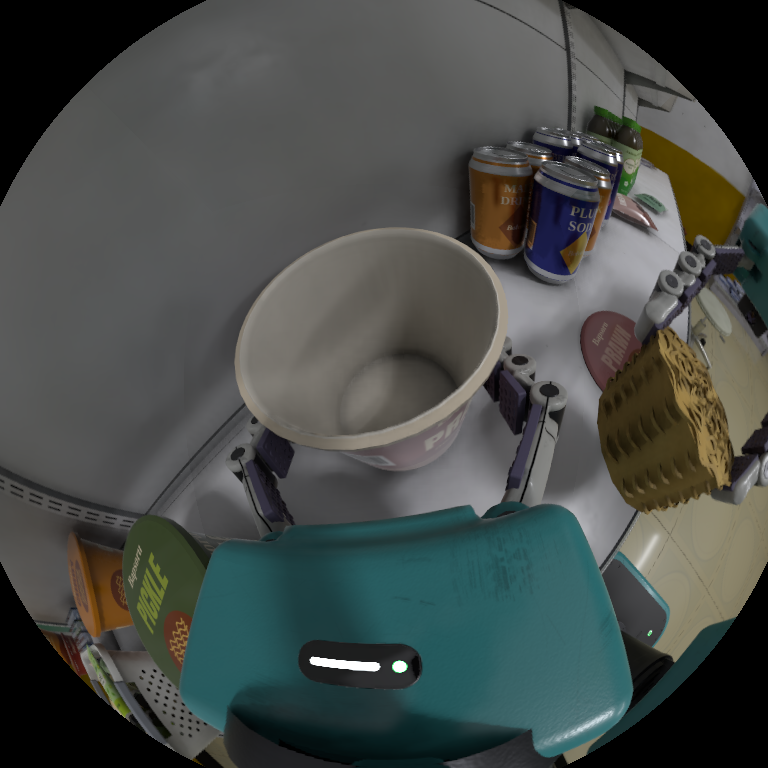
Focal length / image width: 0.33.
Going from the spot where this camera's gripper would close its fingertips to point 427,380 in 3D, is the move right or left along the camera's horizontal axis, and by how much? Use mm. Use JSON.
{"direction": "right", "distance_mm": 32}

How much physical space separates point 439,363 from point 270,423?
145mm

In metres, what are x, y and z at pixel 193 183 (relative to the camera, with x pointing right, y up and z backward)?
(-0.105, 0.110, -0.080)

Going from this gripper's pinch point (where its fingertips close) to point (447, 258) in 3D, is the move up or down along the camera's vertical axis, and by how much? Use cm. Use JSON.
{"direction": "up", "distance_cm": 5.0}

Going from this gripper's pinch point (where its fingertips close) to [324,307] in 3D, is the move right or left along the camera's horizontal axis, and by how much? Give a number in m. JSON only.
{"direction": "left", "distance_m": 0.037}

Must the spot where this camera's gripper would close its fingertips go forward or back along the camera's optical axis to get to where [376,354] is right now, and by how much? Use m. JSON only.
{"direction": "forward", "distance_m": 0.054}

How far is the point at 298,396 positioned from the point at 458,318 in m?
0.10

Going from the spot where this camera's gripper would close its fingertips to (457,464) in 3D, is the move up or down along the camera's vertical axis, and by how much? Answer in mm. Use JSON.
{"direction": "down", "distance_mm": 65}

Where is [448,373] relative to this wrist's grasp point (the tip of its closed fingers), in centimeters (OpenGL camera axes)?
(4.8, -0.1, -4.1)

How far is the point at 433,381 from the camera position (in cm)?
19.0

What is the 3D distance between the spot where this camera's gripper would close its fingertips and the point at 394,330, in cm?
4.5

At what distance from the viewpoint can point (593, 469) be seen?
136 millimetres

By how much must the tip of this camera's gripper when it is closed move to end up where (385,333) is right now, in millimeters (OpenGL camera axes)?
(0, 28, -36)

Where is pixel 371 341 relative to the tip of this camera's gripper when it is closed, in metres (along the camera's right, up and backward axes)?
(-0.010, 0.023, -0.040)

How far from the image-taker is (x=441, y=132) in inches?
5.64

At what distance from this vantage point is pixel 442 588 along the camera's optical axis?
3.0 centimetres

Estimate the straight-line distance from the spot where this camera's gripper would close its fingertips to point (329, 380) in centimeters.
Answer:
4.9

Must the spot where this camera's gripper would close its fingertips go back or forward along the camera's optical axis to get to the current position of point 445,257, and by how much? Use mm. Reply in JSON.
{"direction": "back", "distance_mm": 41}

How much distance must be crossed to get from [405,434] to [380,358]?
0.15 m

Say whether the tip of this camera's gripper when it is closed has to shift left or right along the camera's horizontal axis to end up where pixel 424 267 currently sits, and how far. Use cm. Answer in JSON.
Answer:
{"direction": "right", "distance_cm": 2.1}
